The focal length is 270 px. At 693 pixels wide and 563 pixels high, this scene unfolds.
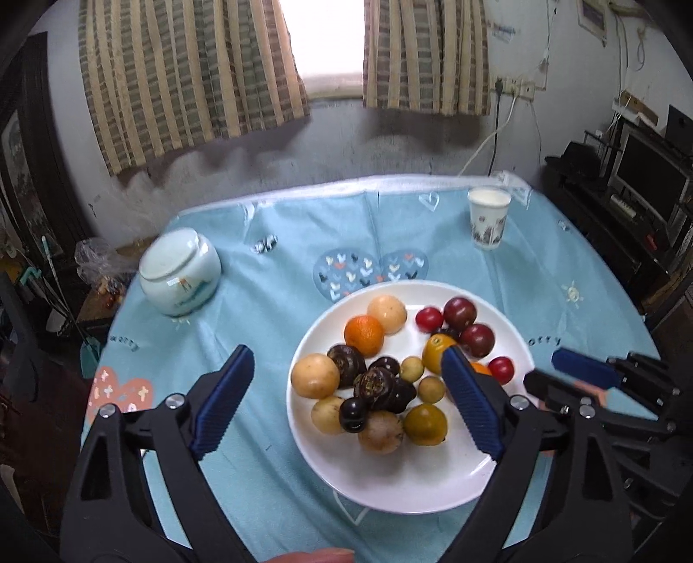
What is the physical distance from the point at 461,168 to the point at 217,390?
3.873ft

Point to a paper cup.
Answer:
[490, 216]

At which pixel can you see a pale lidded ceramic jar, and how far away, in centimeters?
[180, 273], 30.6 centimeters

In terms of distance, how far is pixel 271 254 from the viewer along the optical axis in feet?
1.354

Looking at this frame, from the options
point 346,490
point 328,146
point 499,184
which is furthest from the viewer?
point 328,146

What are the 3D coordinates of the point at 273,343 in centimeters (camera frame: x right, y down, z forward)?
(-8.7, 8.2, 30.3)

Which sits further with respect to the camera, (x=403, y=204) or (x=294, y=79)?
(x=294, y=79)

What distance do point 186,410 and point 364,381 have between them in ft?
0.566

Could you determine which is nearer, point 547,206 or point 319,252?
point 319,252

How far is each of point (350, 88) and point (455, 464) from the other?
39.88 inches

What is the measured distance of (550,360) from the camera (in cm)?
24.3

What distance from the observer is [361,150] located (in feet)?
3.065

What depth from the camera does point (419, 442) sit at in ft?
0.636

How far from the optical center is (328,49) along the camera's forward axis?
664 mm

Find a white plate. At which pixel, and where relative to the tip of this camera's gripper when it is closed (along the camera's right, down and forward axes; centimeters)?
[390,485], offset (3.9, 15.2, 4.8)

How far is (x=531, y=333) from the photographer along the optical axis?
27.5 centimetres

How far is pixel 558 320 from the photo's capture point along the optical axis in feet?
0.906

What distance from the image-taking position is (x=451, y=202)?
0.473m

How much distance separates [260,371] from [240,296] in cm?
12.4

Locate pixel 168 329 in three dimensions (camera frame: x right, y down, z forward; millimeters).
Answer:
(-263, 81, 323)
